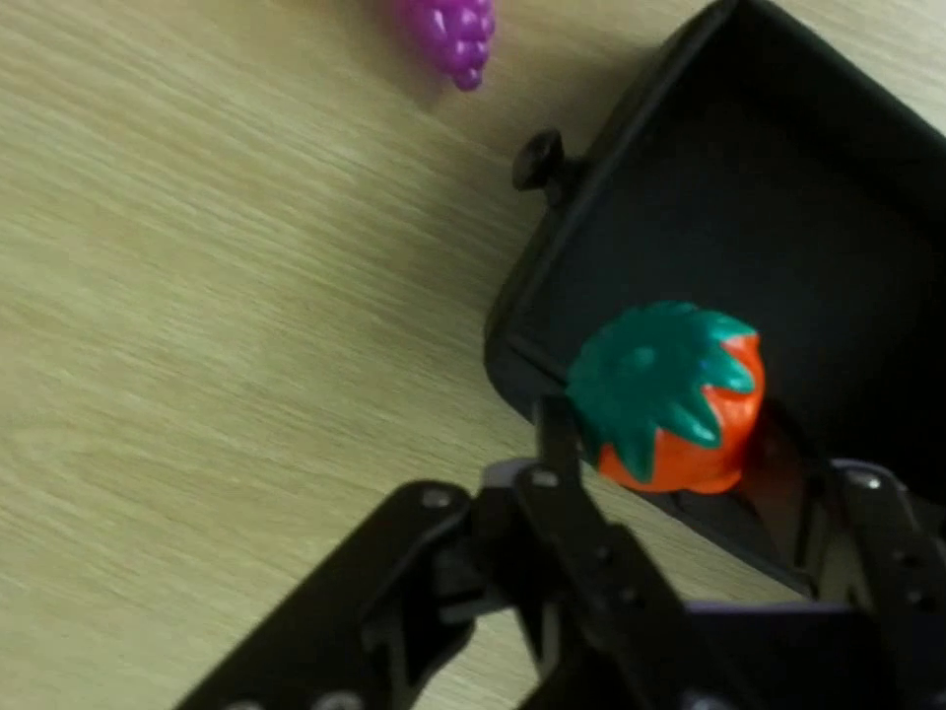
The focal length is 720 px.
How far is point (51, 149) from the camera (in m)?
0.275
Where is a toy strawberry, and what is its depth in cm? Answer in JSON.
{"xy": [673, 394], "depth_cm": 15.2}
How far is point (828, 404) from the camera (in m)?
0.296
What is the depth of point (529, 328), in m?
0.288
